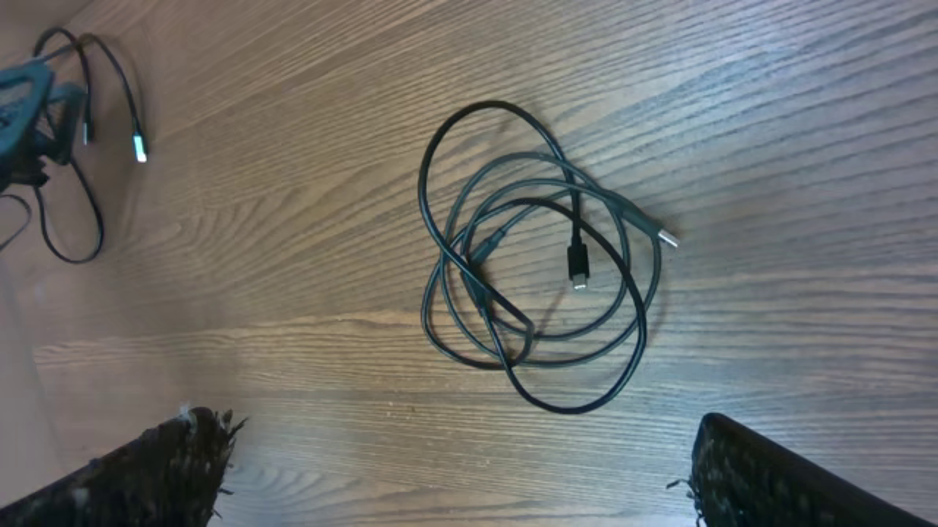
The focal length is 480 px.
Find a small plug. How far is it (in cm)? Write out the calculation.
Position in the image: (578, 256)
Edge pixels: (578, 242), (578, 289)
Size in pixels = 289 - 242 = 47 px
True size: about 3.0 cm
Distance from the camera = focal length * true size / size in pixels = 480 * 3.0 / 47 = 30.6 cm
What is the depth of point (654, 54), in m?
0.28
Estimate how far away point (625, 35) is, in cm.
28.2
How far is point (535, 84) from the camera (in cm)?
31.2
